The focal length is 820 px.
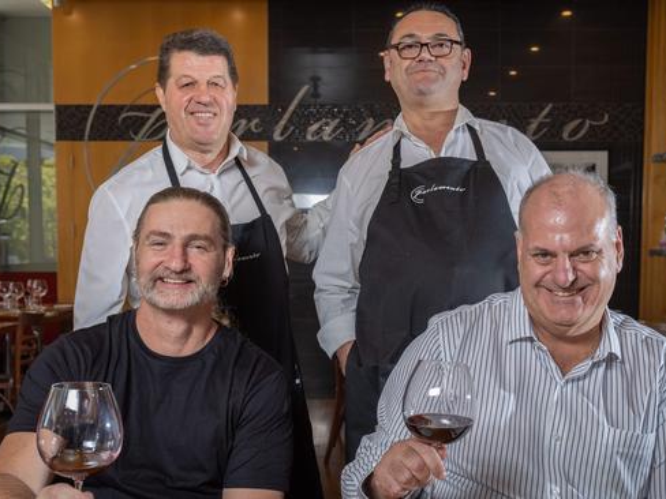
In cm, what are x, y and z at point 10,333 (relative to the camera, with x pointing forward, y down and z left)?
(555, 57, 217)

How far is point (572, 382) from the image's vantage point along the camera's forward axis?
1.65 metres

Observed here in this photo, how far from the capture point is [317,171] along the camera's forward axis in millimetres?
6702

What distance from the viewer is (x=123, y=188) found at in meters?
2.33

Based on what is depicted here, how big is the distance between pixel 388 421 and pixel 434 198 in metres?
0.73

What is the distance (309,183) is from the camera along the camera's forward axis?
6714 mm

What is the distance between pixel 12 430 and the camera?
5.64 ft

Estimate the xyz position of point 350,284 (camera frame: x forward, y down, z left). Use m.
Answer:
(2.42, 0.10, -0.05)

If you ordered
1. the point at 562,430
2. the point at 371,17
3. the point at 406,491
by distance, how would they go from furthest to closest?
the point at 371,17
the point at 562,430
the point at 406,491

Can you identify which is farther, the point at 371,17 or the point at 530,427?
the point at 371,17

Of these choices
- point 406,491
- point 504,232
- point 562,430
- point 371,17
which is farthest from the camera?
point 371,17

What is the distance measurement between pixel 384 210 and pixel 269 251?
1.21 ft

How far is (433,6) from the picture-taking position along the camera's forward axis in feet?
7.65

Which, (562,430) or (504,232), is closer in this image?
(562,430)

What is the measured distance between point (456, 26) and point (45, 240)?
6135mm

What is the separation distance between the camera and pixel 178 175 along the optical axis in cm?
238

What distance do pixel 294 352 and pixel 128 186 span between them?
2.21 ft

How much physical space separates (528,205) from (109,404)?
0.91 m

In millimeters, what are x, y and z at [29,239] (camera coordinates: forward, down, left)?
(7640, -95, 2814)

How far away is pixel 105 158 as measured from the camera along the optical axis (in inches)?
267

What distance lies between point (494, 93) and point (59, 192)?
368cm

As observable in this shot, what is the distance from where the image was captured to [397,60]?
2.28 metres
